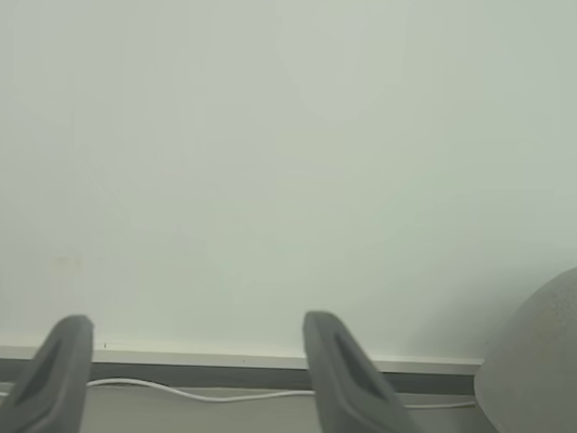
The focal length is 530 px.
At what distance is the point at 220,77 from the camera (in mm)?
608

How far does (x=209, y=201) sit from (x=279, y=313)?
0.701 feet

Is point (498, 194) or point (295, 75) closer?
point (295, 75)

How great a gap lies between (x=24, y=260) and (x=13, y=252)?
0.058 ft

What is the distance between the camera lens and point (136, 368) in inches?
29.82

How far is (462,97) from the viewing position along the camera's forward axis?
27.13 inches

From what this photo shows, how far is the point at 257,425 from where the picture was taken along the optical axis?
0.753m

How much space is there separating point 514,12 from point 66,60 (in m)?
0.495

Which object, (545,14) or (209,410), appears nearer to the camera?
(545,14)

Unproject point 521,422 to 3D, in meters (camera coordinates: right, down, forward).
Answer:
(0.287, 0.255, 0.666)

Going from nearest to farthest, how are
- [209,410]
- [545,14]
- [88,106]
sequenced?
[88,106]
[545,14]
[209,410]

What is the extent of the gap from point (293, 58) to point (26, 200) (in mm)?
354

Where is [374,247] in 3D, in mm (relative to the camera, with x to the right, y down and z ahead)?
(119, 46, 765)

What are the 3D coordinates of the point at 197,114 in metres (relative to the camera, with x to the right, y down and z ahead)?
(-0.105, -0.117, 0.619)

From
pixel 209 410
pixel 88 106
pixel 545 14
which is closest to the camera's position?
pixel 88 106

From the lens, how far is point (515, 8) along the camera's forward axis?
653mm

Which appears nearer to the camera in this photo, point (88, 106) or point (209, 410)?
point (88, 106)

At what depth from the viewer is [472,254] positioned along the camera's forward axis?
2.647 ft

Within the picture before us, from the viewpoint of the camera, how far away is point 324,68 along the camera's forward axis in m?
0.634

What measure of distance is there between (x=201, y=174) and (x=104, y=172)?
0.382 feet

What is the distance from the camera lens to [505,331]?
2.414ft

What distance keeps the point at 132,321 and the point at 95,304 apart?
0.199ft

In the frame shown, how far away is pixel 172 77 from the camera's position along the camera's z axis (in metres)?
0.595
